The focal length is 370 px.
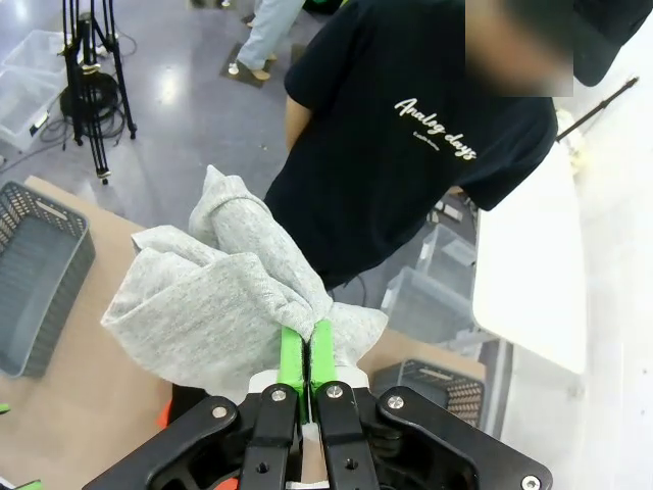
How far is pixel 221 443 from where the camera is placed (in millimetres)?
87

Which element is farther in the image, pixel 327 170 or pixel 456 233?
pixel 456 233

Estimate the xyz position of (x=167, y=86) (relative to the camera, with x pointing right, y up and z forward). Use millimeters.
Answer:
(-905, 972, 1846)

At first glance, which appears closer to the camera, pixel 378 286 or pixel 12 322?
pixel 12 322

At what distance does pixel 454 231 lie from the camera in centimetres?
223.3

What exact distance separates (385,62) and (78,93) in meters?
1.476

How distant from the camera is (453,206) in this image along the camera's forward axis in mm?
2294

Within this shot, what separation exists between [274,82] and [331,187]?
5.839 ft

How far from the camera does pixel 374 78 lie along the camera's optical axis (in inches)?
19.15

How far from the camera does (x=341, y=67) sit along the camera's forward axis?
1.687 feet

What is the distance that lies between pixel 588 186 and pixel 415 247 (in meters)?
1.213

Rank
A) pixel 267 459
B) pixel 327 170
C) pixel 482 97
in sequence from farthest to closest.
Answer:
pixel 327 170 → pixel 482 97 → pixel 267 459

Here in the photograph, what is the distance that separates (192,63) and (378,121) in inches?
76.96

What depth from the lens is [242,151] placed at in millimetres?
1866

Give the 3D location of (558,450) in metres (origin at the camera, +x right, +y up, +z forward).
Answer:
(1.126, -0.942, 1.360)

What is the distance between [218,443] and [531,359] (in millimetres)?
2202

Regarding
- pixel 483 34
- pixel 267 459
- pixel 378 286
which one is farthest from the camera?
pixel 378 286

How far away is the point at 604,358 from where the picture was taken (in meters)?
1.368

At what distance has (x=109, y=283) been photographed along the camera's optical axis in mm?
627

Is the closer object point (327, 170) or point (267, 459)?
point (267, 459)

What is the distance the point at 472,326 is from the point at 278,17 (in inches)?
76.14

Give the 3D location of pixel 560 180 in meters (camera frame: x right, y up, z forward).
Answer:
(1.064, 0.341, 1.420)

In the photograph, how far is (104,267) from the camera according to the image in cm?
63.2
